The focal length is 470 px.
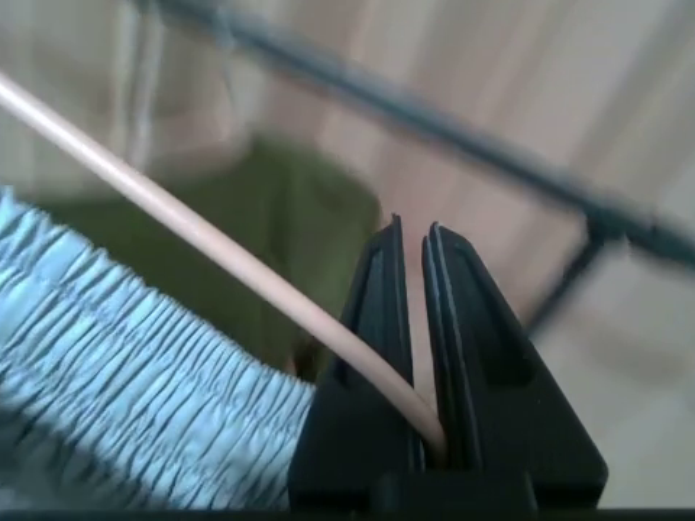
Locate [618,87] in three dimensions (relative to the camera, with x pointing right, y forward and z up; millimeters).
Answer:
(276, 453, 176)

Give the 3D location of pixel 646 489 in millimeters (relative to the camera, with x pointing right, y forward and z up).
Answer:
(551, 813, -424)

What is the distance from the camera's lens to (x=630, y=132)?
47.8 centimetres

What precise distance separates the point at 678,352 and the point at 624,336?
0.083m

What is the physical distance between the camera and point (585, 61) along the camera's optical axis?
0.446 metres

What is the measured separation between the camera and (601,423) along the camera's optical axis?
2.507ft

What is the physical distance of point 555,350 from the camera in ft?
2.303

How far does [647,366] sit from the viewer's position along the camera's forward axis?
2.222ft

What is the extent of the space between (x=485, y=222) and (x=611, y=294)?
0.208 metres

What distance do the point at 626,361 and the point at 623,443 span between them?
200mm

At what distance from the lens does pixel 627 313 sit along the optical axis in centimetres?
63.4

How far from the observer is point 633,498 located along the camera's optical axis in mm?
843

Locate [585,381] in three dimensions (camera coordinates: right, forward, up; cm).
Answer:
(38.3, 72.1, -19.5)

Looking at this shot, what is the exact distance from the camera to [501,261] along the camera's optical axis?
643mm

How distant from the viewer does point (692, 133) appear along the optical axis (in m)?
0.465

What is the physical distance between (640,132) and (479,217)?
0.210 metres

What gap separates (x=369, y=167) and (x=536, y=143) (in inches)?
8.32
